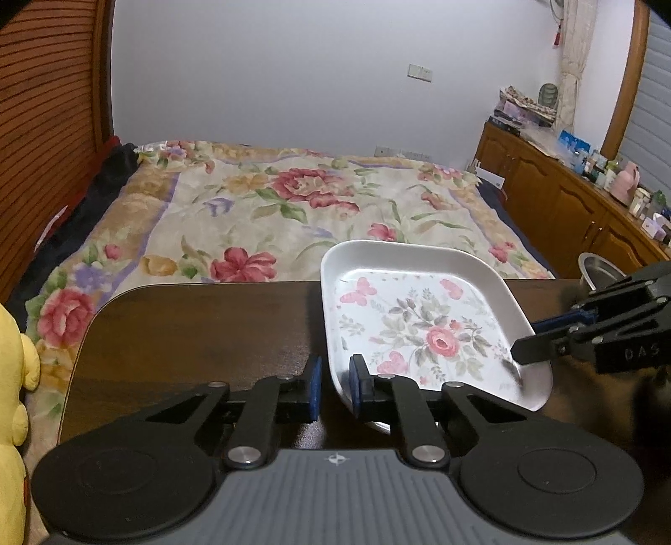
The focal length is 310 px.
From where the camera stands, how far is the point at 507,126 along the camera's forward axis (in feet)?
5.412

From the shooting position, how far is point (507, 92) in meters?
1.606

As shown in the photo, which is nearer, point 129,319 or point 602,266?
point 129,319

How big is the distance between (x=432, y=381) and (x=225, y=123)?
1.920 m

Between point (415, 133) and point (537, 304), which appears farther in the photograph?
point (415, 133)

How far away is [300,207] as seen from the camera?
827 mm

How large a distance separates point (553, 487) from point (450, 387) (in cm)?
5.2

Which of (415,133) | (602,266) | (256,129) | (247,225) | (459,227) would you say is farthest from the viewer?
(415,133)

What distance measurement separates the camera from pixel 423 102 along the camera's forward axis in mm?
1703

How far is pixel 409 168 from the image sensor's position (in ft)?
3.956

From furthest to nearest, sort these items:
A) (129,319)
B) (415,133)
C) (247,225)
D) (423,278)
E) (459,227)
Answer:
(415,133) → (459,227) → (247,225) → (423,278) → (129,319)

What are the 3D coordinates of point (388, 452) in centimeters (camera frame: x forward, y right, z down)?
(6.1, 1.1, 3.5)

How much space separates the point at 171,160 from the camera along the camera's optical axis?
0.867m

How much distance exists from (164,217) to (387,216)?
2.023 ft

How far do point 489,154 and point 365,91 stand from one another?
0.962 meters

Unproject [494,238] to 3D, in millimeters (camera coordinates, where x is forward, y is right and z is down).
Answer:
(931, 511, -176)

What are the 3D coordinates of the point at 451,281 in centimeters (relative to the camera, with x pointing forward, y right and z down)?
(24.4, 9.2, -0.8)

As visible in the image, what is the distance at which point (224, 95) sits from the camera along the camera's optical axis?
1.469 metres

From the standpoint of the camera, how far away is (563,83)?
1289 mm

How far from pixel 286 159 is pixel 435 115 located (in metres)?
1.295

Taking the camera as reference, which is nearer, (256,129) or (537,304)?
(537,304)

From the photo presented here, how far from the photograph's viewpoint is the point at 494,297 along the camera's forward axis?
0.223m

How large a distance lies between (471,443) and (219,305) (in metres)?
0.172
